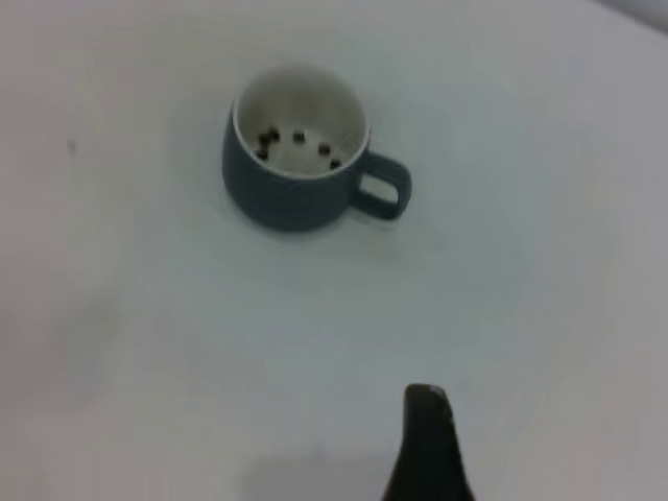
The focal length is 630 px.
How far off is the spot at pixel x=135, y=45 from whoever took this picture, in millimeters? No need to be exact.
The estimated depth of the spot at pixel x=135, y=45 from the camera is 481mm.

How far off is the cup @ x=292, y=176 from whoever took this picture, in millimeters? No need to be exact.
The estimated depth of the cup @ x=292, y=176 from the camera is 371mm.

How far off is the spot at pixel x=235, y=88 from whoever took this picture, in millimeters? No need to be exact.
The estimated depth of the spot at pixel x=235, y=88 from the camera is 481mm.

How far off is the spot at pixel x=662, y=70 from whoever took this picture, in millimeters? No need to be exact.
The estimated depth of the spot at pixel x=662, y=70 from the camera is 548mm.

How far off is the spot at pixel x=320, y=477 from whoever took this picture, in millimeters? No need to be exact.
The estimated depth of the spot at pixel x=320, y=477 from the camera is 394mm.

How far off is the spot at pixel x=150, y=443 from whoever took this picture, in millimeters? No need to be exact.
The estimated depth of the spot at pixel x=150, y=443 from the camera is 386mm.

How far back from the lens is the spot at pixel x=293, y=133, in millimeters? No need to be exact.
Measured from the camera, the spot at pixel x=293, y=133 is 452mm away.

